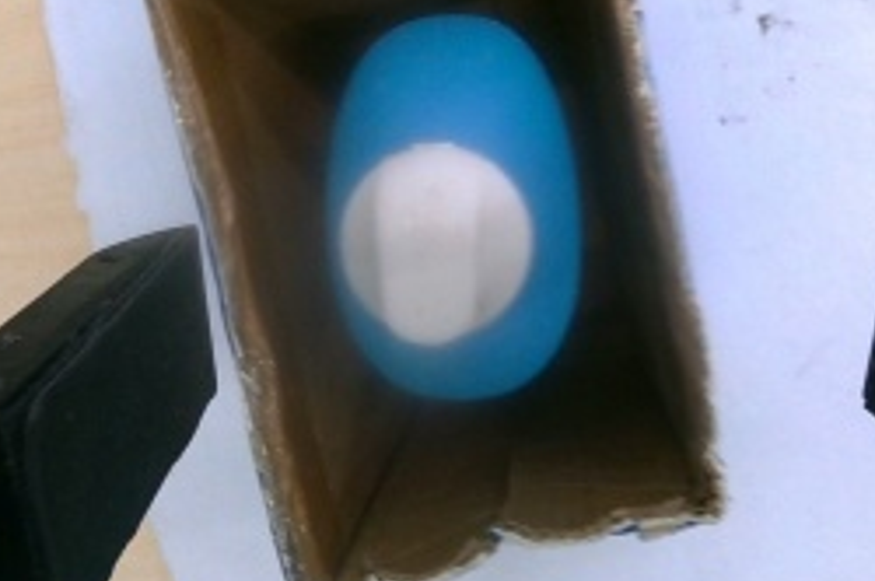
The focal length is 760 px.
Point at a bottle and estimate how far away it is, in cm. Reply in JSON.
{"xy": [456, 225], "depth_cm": 12.2}
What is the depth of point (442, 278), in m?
0.12
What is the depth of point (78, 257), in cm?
35.8
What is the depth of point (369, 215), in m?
0.13
